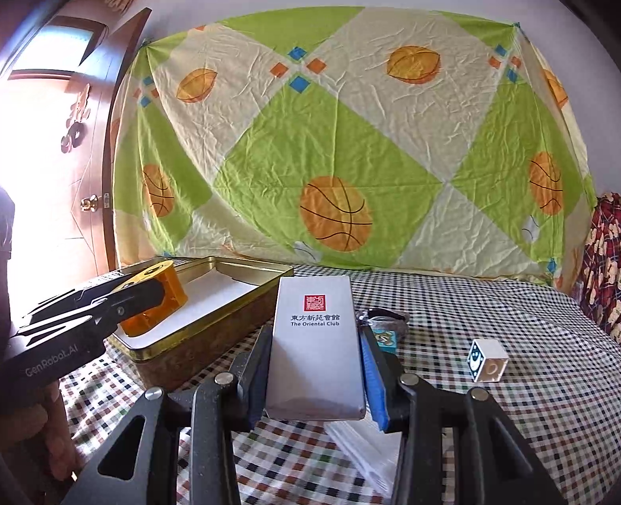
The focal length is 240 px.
How far from the camera would you say pixel (x=112, y=288) is? In cm, please. A rough figure will do. Spell it out.
fourteen centimetres

How far apart, point to point, are pixel (x=295, y=461) and pixel (x=257, y=113)? In cm, please. A rough figure will do. Spell it out.
sixty-one centimetres

Tell me how far into the scene pixel (x=257, y=113) sits, measured from the camera. In cm, please. A rough figure will do. Spell it out.
fifty centimetres

how far away is pixel (x=349, y=382) from pixel (x=112, y=288)
In cm, please. A rough figure will do. Spell it out.
eighteen centimetres

How far does the camera sit from pixel (x=296, y=307)? In cm, please. A rough figure will do. Spell it out.
twelve centimetres

What's the z-distance of pixel (x=369, y=298) from the camera? In cm, please. A rough figure will do. Spell it out.
forty centimetres

